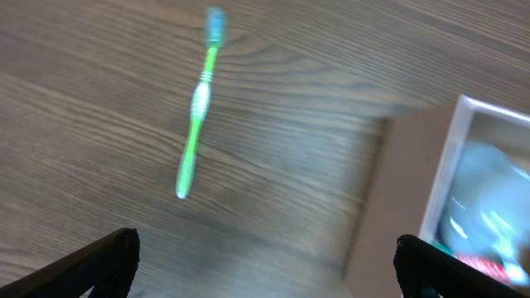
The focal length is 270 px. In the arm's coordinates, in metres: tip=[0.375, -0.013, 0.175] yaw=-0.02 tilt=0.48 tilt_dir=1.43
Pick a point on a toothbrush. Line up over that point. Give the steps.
Toothbrush: at (214, 36)
Spot straight below the gripper: (253, 187)
Gap right in the picture ~ -0.042 m
Gap up in the picture ~ 0.155 m
Picture right, in the arm's axes = (cos(yaw), sin(yaw)) = (cos(-0.02), sin(-0.02)) = (1.000, -0.020)
Picture up, in the arm's axes = (-sin(yaw), cos(yaw)) = (0.020, 1.000)
Move = gap right * picture right + gap up * picture up = -0.042 * (1.000, -0.020) + 0.155 * (0.020, 1.000) = (-0.039, 0.156) m
Goal = tip + move = (0.375, -0.013) + (-0.039, 0.156) = (0.336, 0.143) m
Distance to move = sqrt((-0.039)**2 + 0.156**2) = 0.161 m
Already lined up (within 0.02 m)? 0.161 >= 0.02, so no
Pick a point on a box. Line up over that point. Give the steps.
Box: at (431, 133)
Spot straight below the gripper: (253, 187)
Gap right in the picture ~ 0.139 m
Gap up in the picture ~ 0.051 m
Picture right, in the arm's axes = (cos(yaw), sin(yaw)) = (cos(-0.02), sin(-0.02)) = (1.000, -0.020)
Picture up, in the arm's axes = (-sin(yaw), cos(yaw)) = (0.020, 1.000)
Move = gap right * picture right + gap up * picture up = 0.139 * (1.000, -0.020) + 0.051 * (0.020, 1.000) = (0.140, 0.048) m
Goal = tip + move = (0.375, -0.013) + (0.140, 0.048) = (0.515, 0.035) m
Distance to move = sqrt(0.140**2 + 0.048**2) = 0.148 m
Already lined up (within 0.02 m)? 0.148 >= 0.02, so no
